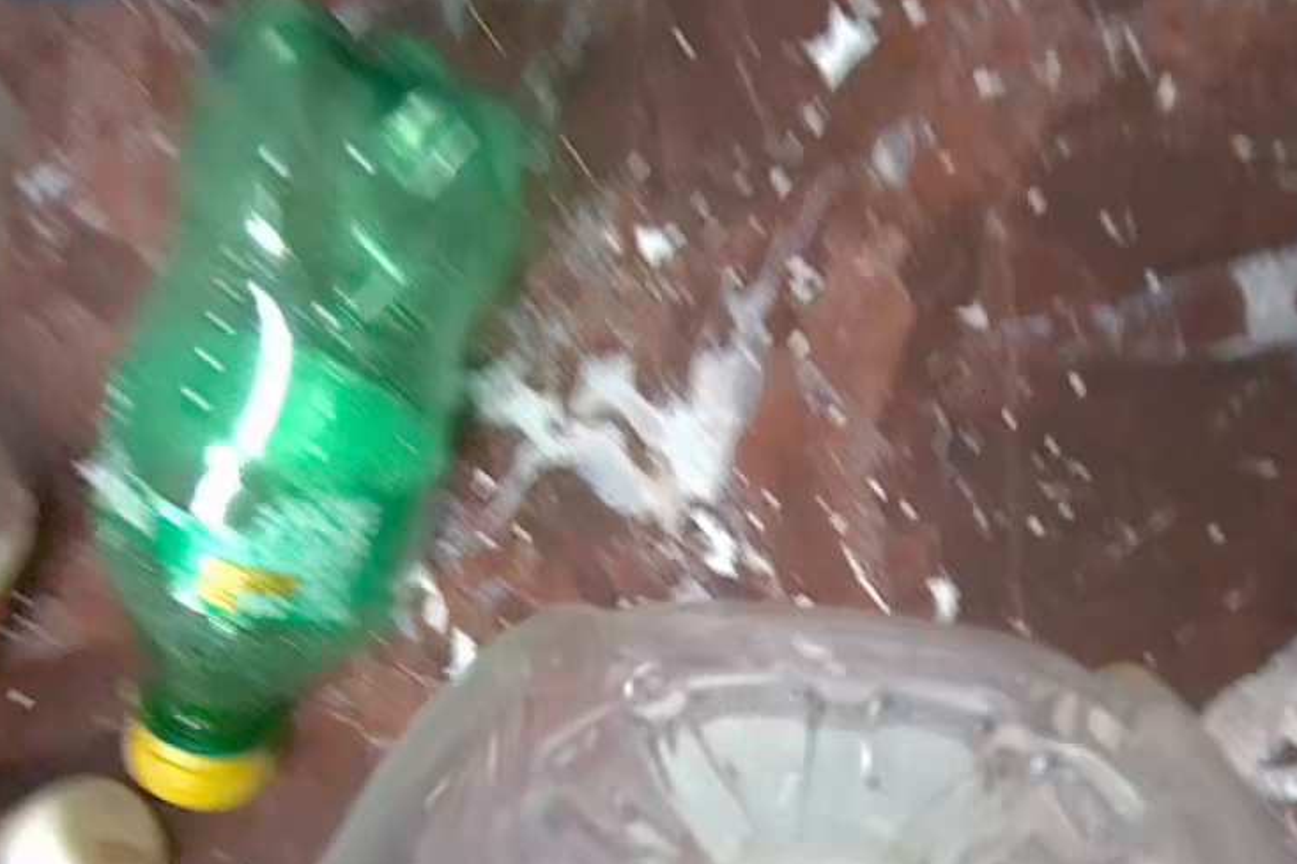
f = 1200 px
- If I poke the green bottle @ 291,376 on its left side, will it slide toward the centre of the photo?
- Yes.
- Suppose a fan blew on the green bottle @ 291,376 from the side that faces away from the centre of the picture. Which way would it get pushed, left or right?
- Right.
